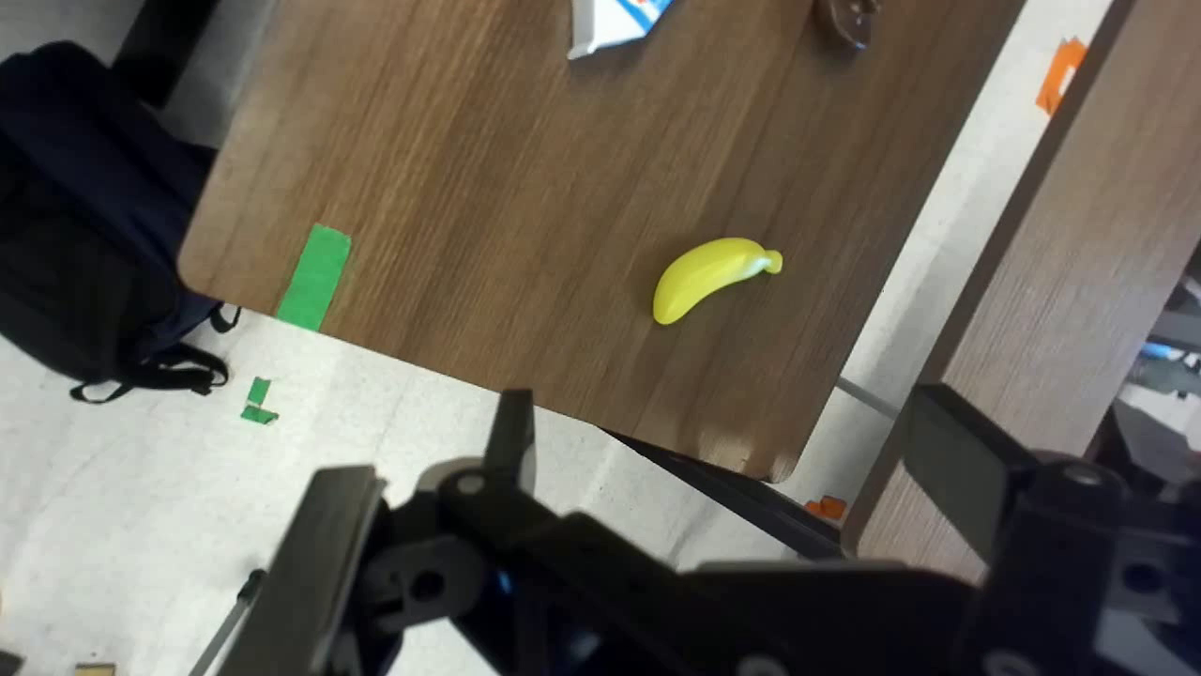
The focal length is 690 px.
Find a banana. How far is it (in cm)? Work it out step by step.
Position in the image: (709, 277)
Opposite edges: (652, 300), (763, 247)
Size in the image = sqrt((763 - 652)^2 + (300 - 247)^2) = 123 px
True size ≈ 8.7 cm
Distance = focal length * true size / size in the image = 690 * 8.7 / 123 = 48.8 cm
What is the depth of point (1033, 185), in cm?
52.8
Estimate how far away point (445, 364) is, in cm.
43.7
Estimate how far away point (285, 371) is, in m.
1.12
